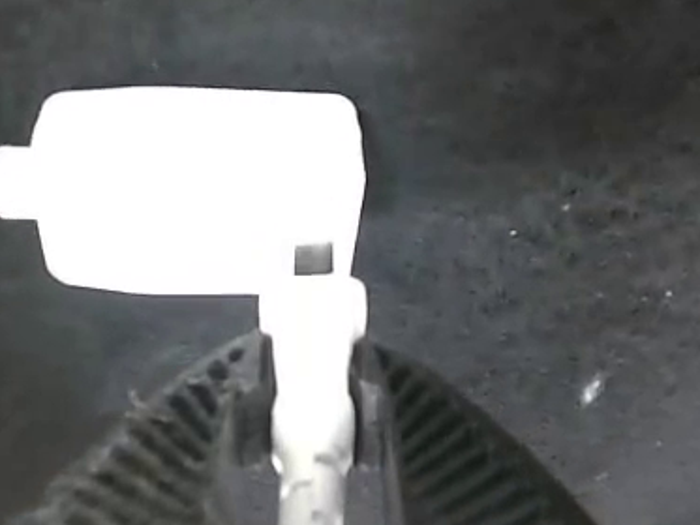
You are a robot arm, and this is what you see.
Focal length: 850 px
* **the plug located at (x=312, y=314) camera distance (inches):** 5
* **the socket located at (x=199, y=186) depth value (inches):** 5
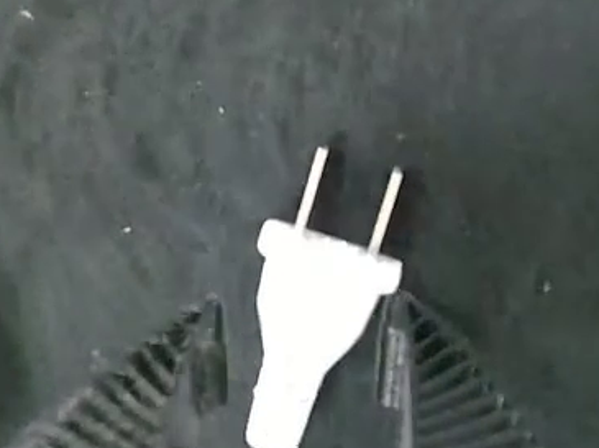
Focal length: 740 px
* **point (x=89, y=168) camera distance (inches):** 5
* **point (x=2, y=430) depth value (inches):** 6
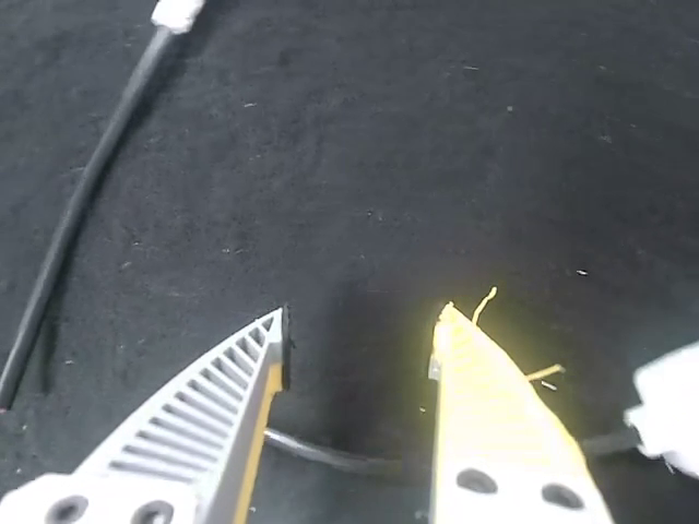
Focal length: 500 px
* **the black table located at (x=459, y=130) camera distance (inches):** 6
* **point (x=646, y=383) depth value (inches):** 5
